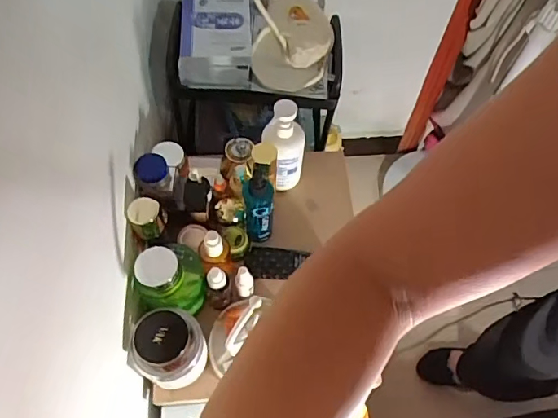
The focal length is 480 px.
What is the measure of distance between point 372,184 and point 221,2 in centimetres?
76.0

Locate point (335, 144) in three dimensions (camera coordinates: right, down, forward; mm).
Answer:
(150, -171, 1277)

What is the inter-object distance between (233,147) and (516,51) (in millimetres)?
584

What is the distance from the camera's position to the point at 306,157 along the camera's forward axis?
2.981 ft

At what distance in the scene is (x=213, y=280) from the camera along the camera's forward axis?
703mm

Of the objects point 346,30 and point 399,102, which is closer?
point 346,30

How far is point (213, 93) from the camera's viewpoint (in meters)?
0.895

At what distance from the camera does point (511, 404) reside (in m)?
1.100

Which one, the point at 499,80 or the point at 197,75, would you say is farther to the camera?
the point at 499,80

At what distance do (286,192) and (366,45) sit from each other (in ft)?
1.367

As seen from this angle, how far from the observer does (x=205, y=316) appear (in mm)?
800

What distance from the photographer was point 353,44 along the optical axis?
103.6 cm

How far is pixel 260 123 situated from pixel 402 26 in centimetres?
37.3

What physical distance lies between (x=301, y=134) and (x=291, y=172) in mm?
72

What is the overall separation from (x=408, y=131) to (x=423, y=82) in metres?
0.179

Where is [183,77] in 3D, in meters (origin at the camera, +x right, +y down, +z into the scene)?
(-0.169, -0.234, 0.859)

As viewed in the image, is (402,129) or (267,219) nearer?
(267,219)

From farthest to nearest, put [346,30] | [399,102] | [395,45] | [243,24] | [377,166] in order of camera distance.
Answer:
[377,166] → [399,102] → [395,45] → [346,30] → [243,24]

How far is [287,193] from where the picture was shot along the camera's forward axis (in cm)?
87.3

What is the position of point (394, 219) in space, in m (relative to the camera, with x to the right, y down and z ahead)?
(0.071, 0.006, 0.292)

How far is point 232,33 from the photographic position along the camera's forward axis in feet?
2.802

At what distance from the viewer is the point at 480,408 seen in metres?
1.106

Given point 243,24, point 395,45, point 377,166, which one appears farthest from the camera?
point 377,166
